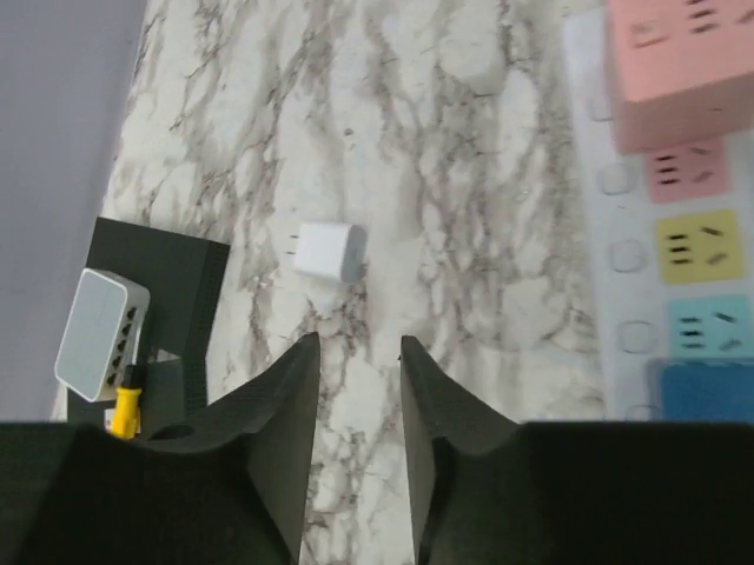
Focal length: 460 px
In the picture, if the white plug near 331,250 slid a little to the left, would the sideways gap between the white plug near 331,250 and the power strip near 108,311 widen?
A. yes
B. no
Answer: B
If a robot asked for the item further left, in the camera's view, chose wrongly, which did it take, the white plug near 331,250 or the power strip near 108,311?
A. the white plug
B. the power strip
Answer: A
